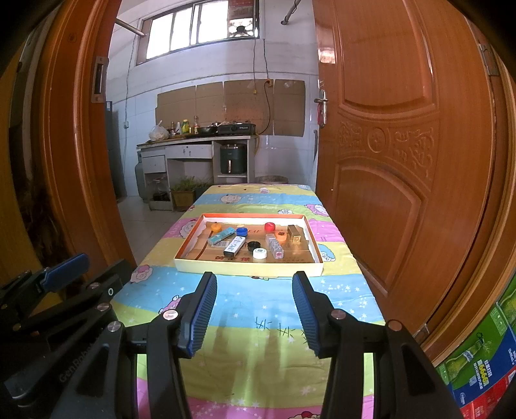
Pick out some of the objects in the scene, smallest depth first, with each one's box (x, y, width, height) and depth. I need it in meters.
1. shallow cardboard box: [174, 213, 149, 65]; 0.366 m
2. clear plastic container: [272, 245, 12, 14]; 0.418 m
3. white bottle cap: [253, 248, 14, 11]; 0.421 m
4. black bottle cap: [247, 241, 14, 12]; 0.456 m
5. brown small box: [287, 225, 14, 19]; 0.484 m
6. orange bottle cap: [275, 231, 12, 12]; 0.490 m
7. blue bottle cap: [236, 227, 12, 10]; 0.516 m
8. red bottle cap: [264, 222, 11, 11]; 0.543 m
9. orange bottle cap: [211, 222, 11, 10]; 0.547 m
10. black gas stove: [217, 123, 39, 13]; 1.541 m

